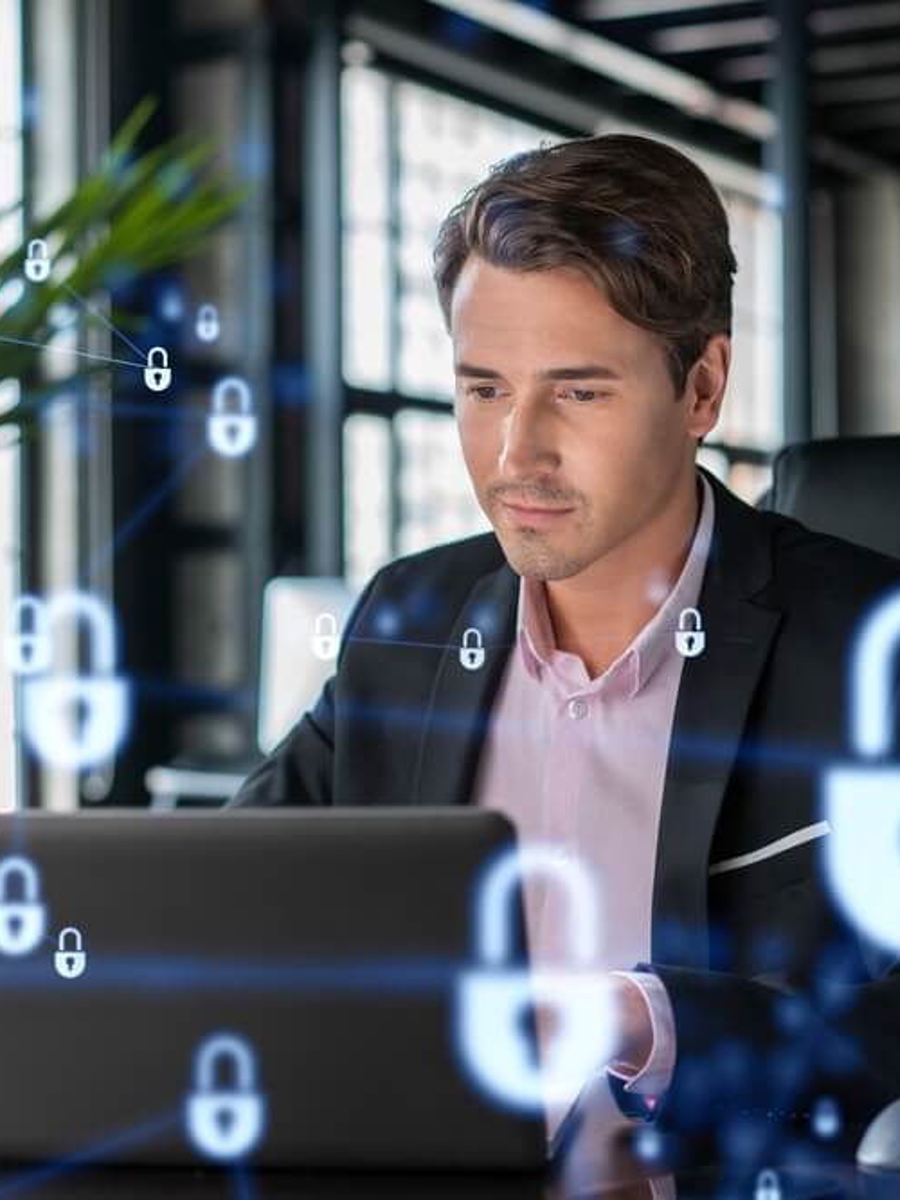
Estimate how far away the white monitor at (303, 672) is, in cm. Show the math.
Edges: (279, 577), (270, 751)
Physical size ≈ 29.5 cm
Size in the image = √((279 − 270)² + (751 − 577)²) = 174 px
Focal length ≈ 2070 px
Depth = focal length × physical size ÷ size in the image = 2070 × 29.5 ÷ 174 = 350.9 cm
